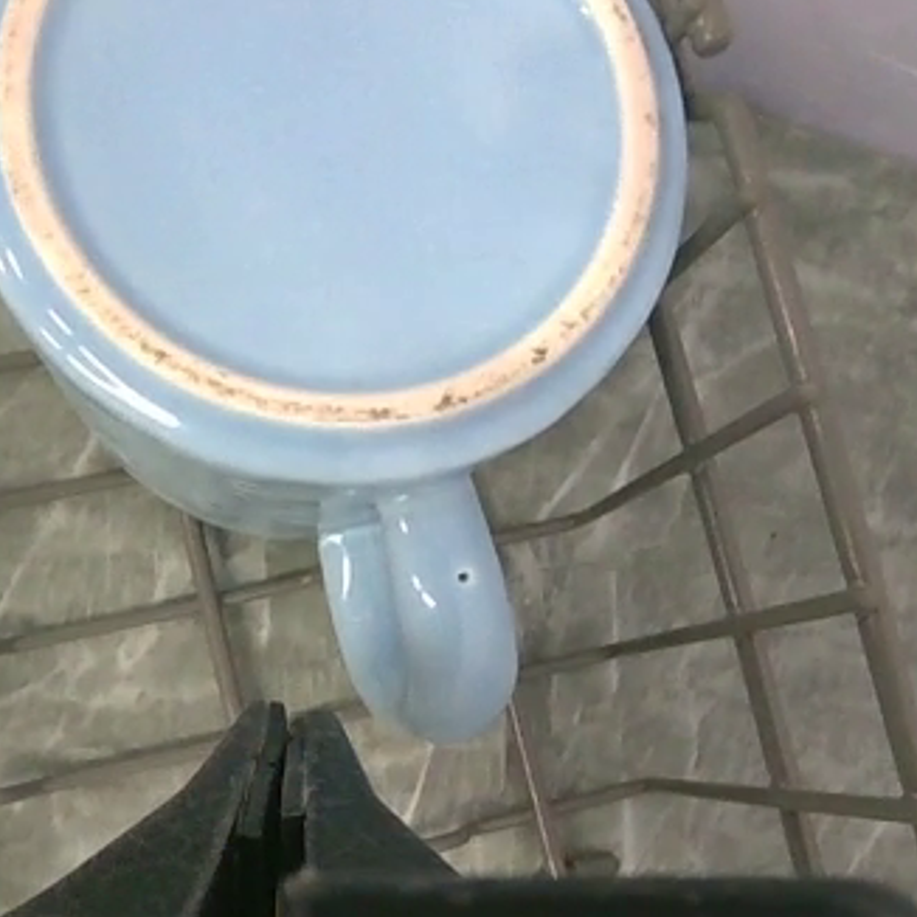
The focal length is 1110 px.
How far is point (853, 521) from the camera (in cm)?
15.5
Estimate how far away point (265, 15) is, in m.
0.149
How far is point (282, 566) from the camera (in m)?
0.231
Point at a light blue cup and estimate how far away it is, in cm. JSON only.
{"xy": [319, 181], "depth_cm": 14.8}
